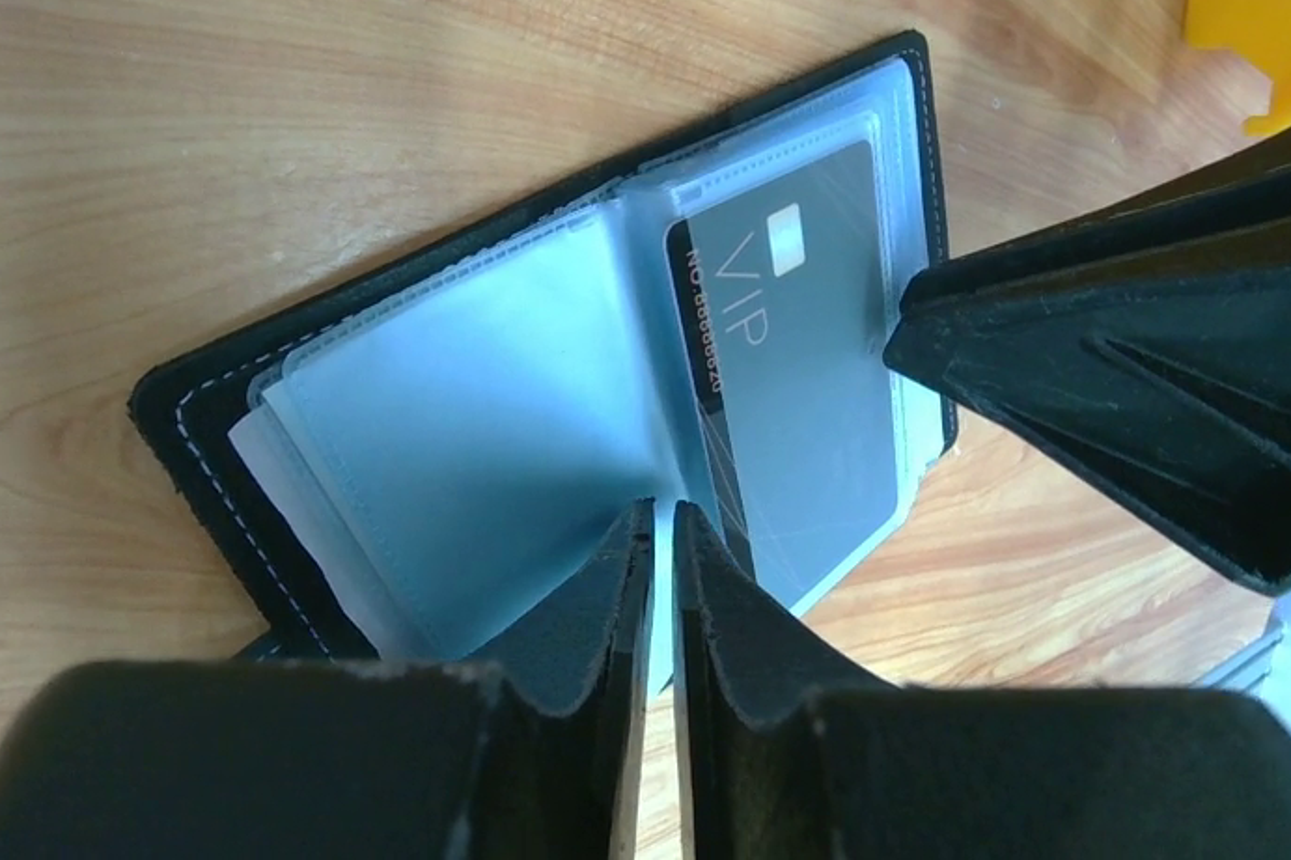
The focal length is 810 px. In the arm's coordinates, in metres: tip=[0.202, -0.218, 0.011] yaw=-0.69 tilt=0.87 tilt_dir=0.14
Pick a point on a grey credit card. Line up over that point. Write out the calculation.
Grey credit card: at (775, 254)
Where the gripper would land: (634, 502)
Offset right in the image ≈ 0.018 m
Offset up in the image ≈ 0.047 m
Image right, in the arm's axes = (cos(yaw), sin(yaw)) = (cos(-0.69), sin(-0.69)) = (0.771, -0.637)
Image up, in the arm's axes = (-sin(yaw), cos(yaw)) = (0.637, 0.771)
Move = offset right × image right + offset up × image up = 0.018 × (0.771, -0.637) + 0.047 × (0.637, 0.771) = (0.044, 0.025) m
Goal = tip + move = (0.202, -0.218) + (0.044, 0.025) = (0.246, -0.193) m
Length of the move = √(0.044² + 0.025²) = 0.051 m
Lined up to begin with (within 0.02 m)? 0.051 ≥ 0.02, so no
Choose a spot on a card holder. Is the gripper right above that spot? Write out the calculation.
Card holder: at (642, 193)
Where the gripper would land: (634, 502)
Offset right in the image ≈ -0.007 m
Offset up in the image ≈ 0.058 m
Image right, in the arm's axes = (cos(yaw), sin(yaw)) = (cos(-0.69), sin(-0.69)) = (0.771, -0.637)
Image up, in the arm's axes = (-sin(yaw), cos(yaw)) = (0.637, 0.771)
Move = offset right × image right + offset up × image up = -0.007 × (0.771, -0.637) + 0.058 × (0.637, 0.771) = (0.032, 0.049) m
Goal = tip + move = (0.202, -0.218) + (0.032, 0.049) = (0.234, -0.169) m
Length of the move = √(0.032² + 0.049²) = 0.059 m
Lined up (within 0.02 m)? 0.059 ≥ 0.02, so no
